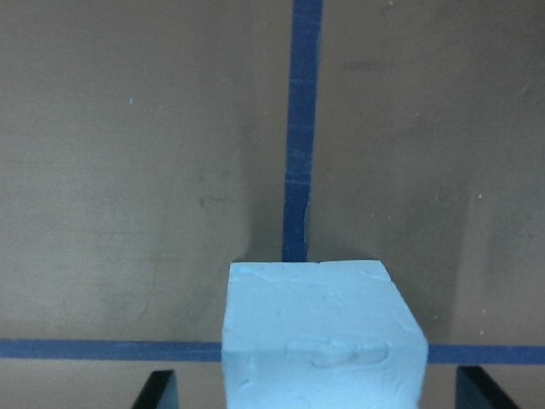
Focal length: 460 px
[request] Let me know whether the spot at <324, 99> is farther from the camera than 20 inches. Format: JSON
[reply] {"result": false}
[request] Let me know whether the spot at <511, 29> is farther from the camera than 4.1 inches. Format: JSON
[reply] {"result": true}
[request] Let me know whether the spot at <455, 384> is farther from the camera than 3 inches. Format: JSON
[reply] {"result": true}
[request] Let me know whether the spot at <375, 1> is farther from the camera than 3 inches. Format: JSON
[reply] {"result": true}
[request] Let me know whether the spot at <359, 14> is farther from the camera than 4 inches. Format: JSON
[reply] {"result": true}
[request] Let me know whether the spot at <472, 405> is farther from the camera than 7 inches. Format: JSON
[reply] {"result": false}
